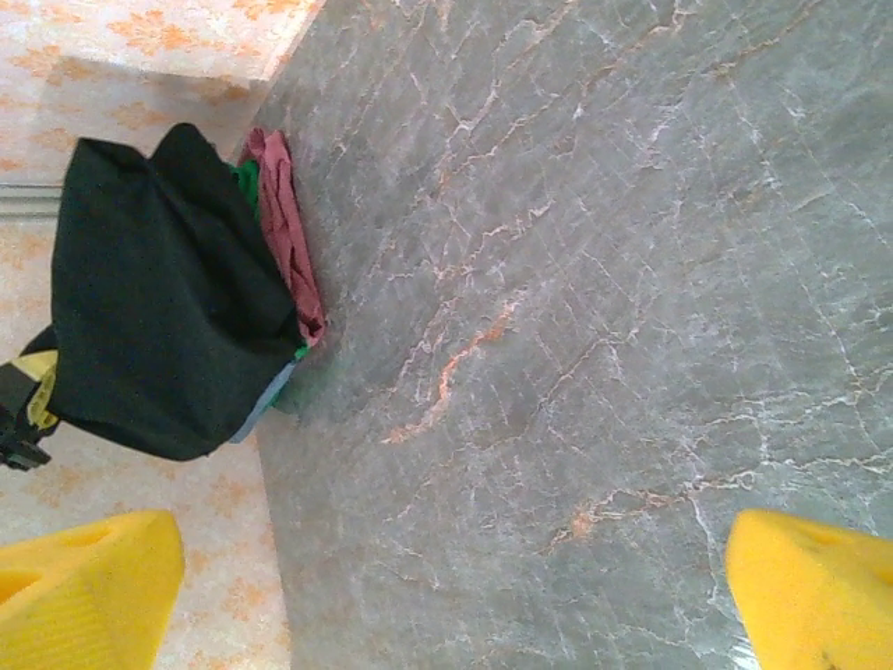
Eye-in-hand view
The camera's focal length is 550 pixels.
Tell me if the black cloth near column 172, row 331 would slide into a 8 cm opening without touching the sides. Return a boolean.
false

